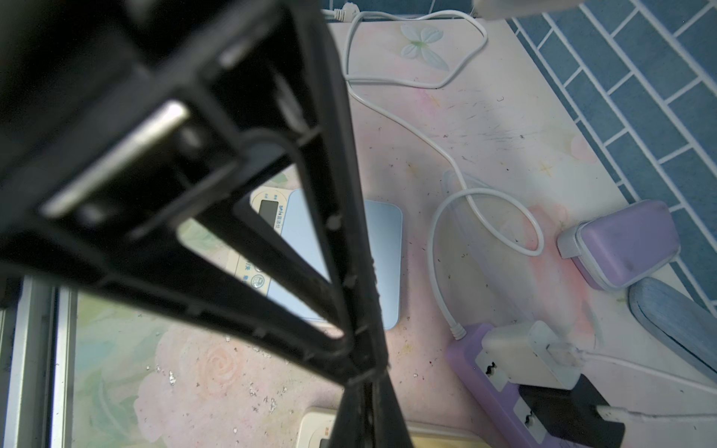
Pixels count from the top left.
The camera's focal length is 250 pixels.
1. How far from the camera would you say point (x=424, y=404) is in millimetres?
251
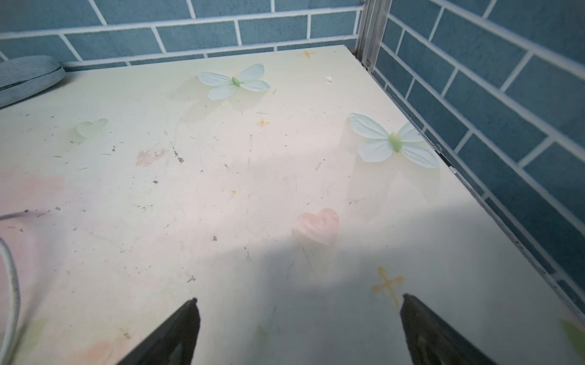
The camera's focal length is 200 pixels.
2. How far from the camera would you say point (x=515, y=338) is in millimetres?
137
